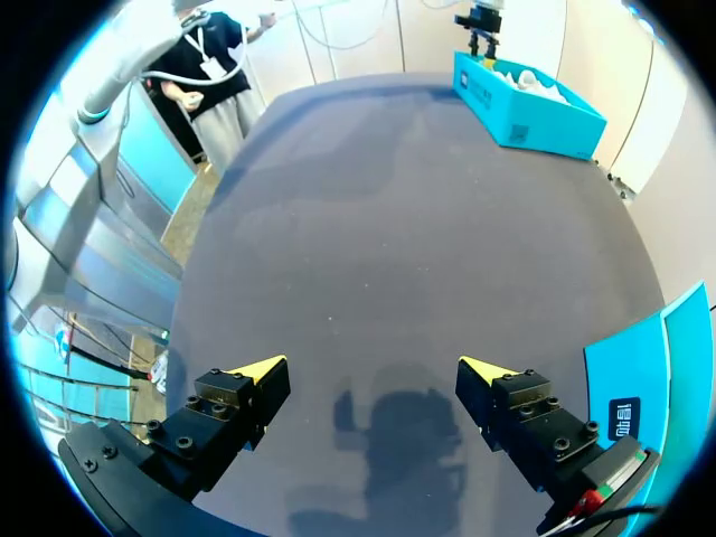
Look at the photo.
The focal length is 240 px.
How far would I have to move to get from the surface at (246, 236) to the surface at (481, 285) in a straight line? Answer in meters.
approx. 0.368 meters
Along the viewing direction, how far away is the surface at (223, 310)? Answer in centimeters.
approx. 30.0 centimeters
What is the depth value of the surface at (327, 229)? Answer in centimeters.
approx. 33.6 centimeters
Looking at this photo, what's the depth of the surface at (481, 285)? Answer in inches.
approx. 10.6 inches
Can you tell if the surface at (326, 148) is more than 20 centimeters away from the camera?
yes
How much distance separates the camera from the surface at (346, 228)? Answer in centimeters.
approx. 33.2 centimeters
